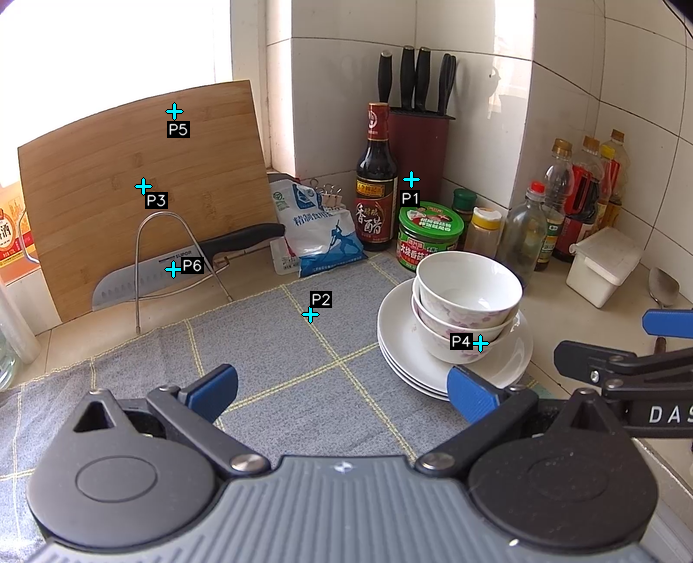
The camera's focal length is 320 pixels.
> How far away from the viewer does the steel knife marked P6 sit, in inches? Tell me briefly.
15.6 in, roughly.
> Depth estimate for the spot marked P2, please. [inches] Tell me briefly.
Looks like 16.7 in.
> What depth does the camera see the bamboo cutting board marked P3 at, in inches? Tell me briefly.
Around 13.8 in.
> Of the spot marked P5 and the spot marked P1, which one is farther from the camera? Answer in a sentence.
The spot marked P1 is the more distant one.
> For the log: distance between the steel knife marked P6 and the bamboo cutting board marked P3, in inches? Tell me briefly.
Estimated: 4.8 in.
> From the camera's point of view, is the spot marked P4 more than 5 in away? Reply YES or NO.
YES.
